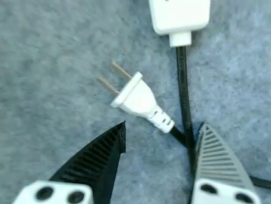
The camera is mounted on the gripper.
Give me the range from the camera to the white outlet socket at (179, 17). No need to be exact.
11 centimeters
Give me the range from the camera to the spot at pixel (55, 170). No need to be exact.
15 centimeters
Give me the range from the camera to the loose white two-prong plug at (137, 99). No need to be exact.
11 centimeters
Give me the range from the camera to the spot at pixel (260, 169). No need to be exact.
12 centimeters
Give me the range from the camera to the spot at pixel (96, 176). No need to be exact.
9 centimeters
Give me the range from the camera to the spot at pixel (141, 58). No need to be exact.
12 centimeters
